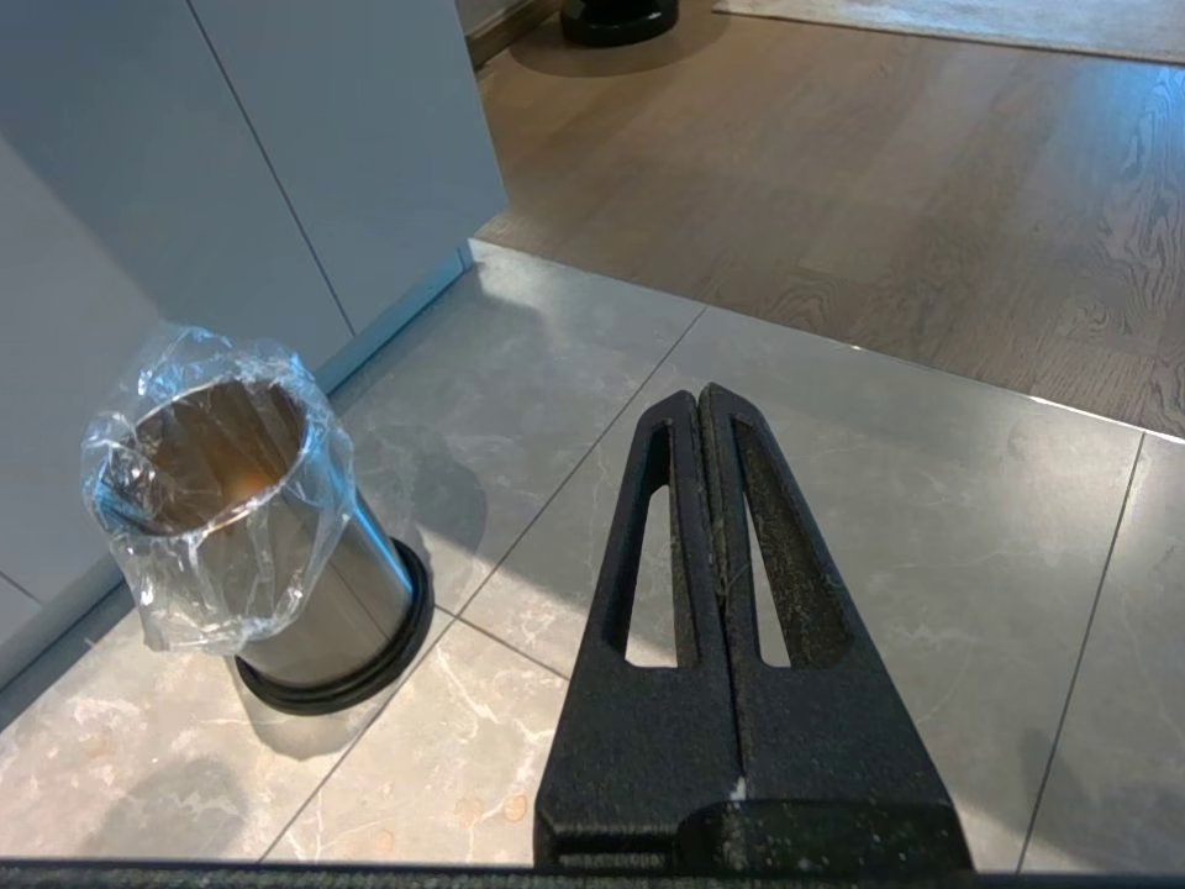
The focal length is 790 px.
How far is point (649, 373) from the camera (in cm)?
107.1
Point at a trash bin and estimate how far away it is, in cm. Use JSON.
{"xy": [272, 578], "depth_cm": 64.8}
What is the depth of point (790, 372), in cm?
103.9
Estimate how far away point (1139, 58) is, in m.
1.439
